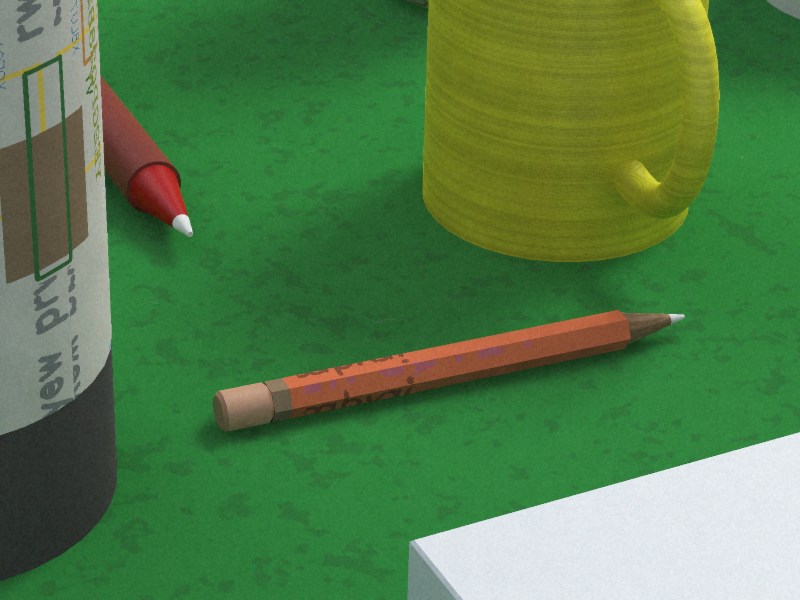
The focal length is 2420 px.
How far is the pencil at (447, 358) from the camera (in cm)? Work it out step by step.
Actual size ≈ 1.0 cm
Edges: (445, 345), (453, 383)
Size in pixels = √((453 − 445)² + (383 − 345)²) = 39 px
Depth = focal length × actual size ÷ size in pixels = 2420 × 1.0 ÷ 39 = 62.1 cm
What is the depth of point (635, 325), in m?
0.65
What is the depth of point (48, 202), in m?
0.52
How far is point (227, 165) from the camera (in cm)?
73.6
